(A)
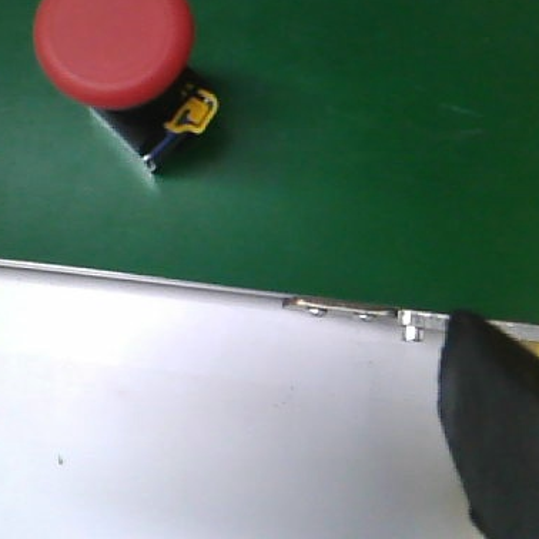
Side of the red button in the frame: left.
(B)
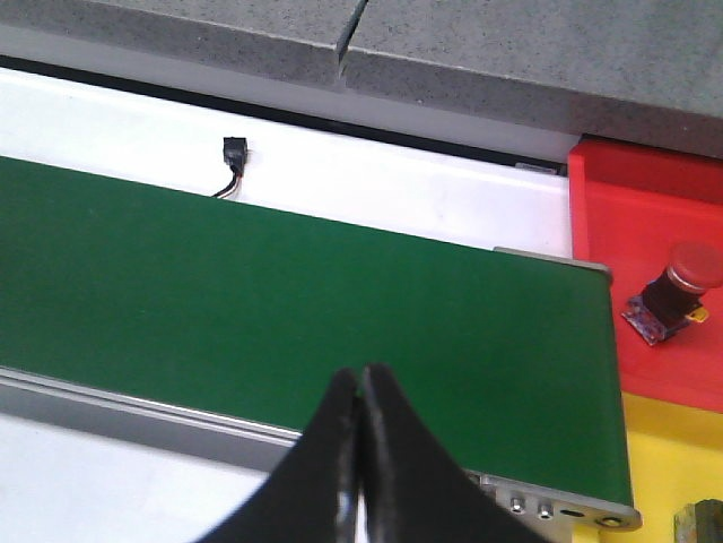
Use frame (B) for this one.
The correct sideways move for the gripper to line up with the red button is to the right.
